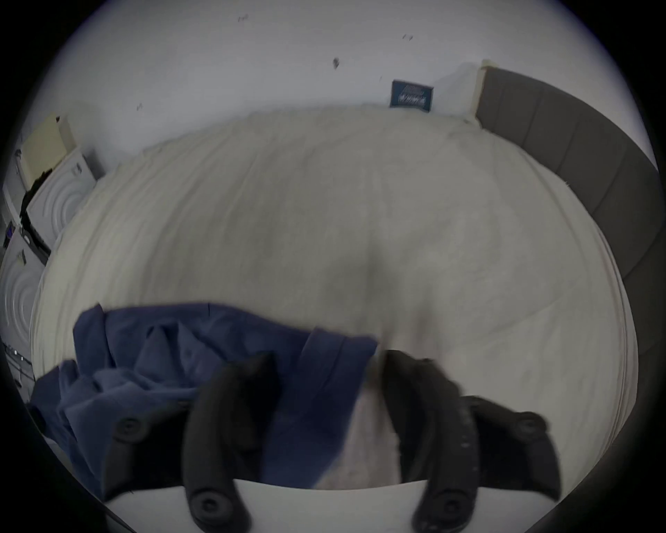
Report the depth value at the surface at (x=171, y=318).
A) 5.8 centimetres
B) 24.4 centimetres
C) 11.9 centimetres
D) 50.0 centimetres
C) 11.9 centimetres

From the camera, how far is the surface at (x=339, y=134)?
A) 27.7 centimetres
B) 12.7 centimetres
A) 27.7 centimetres

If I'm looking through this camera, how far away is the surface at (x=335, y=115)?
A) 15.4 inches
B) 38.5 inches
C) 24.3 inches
A) 15.4 inches

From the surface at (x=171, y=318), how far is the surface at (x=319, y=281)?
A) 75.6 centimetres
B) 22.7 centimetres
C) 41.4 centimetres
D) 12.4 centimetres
D) 12.4 centimetres

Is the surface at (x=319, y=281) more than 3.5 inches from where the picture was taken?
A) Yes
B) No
A) Yes

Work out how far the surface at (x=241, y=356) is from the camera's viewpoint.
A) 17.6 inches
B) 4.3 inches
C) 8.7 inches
B) 4.3 inches

